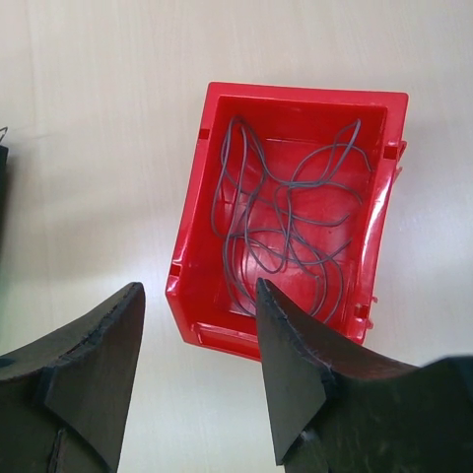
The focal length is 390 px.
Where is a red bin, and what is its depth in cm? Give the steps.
Location: (191, 236)
Endpoints: (185, 199), (382, 236)
Size in the image = √((382 − 185)² + (236 − 199)²) = 200 px
Actual size ≈ 11.8 cm
Distance = focal length × actual size / size in the image = 390 × 11.8 / 200 = 23.0 cm
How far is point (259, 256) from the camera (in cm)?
30.7
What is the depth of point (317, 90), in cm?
23.1
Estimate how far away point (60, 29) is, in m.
0.39
